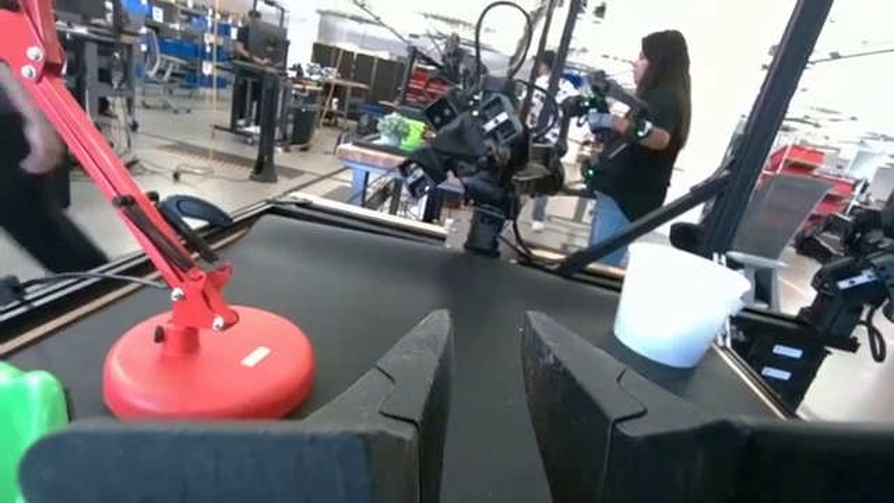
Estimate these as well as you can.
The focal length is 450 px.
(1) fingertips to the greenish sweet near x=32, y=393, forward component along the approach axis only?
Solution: 1.4 centimetres forward.
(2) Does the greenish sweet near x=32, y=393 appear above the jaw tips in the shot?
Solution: No.
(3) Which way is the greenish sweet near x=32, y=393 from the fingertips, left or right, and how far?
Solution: About 13.4 centimetres to the left.
